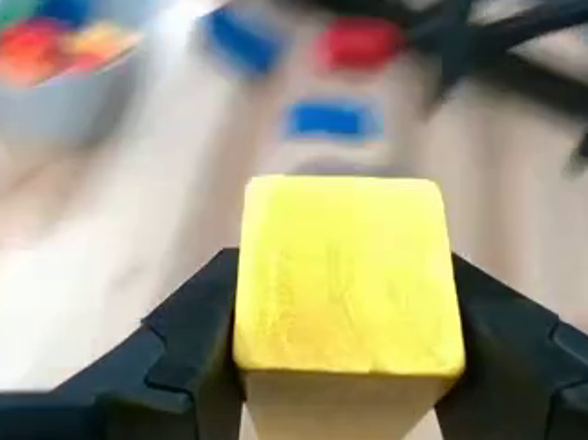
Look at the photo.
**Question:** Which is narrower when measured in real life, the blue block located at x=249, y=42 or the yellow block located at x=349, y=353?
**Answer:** the yellow block

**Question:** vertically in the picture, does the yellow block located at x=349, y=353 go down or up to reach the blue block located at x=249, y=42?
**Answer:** up

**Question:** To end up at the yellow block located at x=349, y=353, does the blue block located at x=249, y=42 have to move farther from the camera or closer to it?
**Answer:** closer

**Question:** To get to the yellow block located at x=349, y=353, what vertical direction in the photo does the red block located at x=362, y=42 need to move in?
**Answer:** down

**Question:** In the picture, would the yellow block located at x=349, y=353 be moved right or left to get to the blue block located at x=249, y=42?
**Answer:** left

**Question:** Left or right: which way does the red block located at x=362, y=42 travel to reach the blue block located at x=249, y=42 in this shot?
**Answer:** left

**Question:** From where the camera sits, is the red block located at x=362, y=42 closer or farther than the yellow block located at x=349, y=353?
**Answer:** farther

